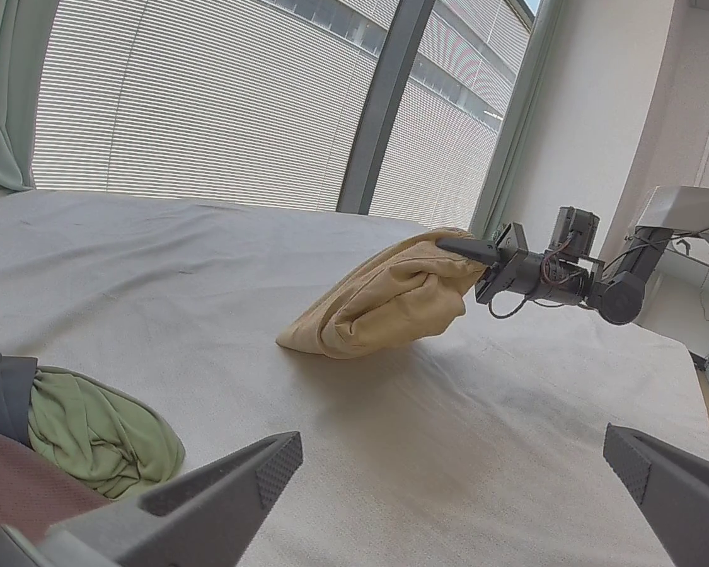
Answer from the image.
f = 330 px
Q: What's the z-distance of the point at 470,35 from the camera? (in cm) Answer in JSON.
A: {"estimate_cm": 153.7}
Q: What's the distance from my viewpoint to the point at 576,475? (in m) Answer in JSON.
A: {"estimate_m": 0.285}
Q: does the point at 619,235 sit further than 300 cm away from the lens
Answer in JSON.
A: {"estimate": false}
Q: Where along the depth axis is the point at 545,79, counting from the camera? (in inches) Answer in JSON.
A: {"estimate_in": 67.0}
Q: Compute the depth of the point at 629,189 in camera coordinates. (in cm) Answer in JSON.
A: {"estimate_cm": 157.1}
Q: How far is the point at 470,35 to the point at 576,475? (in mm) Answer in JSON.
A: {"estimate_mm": 2143}
